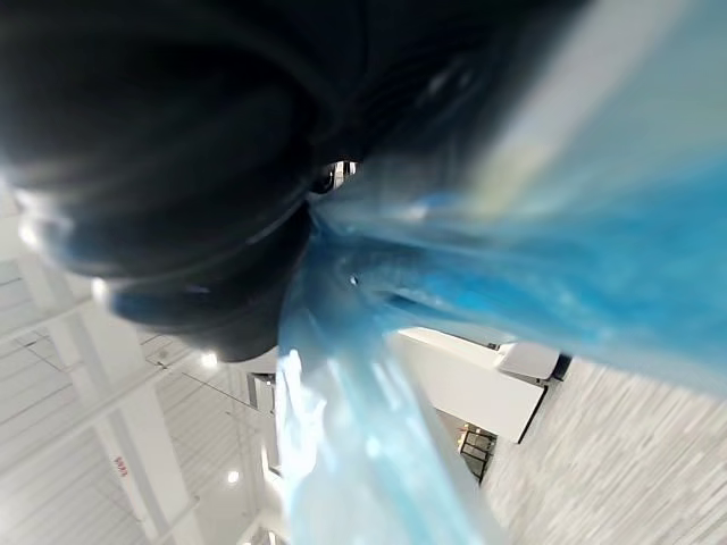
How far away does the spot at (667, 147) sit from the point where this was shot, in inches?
It's about 2.5 inches away.
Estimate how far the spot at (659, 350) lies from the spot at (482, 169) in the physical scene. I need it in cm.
Close to 7.1 centimetres.
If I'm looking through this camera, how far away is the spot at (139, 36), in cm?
3.9 centimetres.
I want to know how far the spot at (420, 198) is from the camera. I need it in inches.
It's about 2.9 inches away.
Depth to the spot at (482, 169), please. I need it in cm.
Its depth is about 6.9 centimetres.
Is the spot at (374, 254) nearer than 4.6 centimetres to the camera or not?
nope
